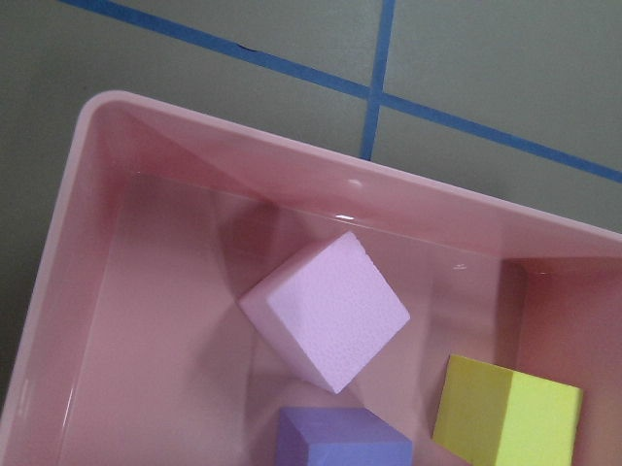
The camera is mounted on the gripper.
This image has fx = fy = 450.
Which is further into the scene, the surface at (495, 199) or the surface at (293, 101)? Answer: surface at (293, 101)
Which object has the greater depth, the surface at (546, 180) or the surface at (348, 293)? Answer: surface at (546, 180)
Which has the lower depth value, the surface at (328, 445) or the surface at (204, 423)? Answer: surface at (328, 445)
Report the depth value at the surface at (126, 216). Use mm. Answer: 266
How distant is the surface at (328, 445) from the surface at (495, 199), in mm? Answer: 153
How far apart, point to point, are the surface at (293, 101) and the surface at (204, 423), in mm? Answer: 216
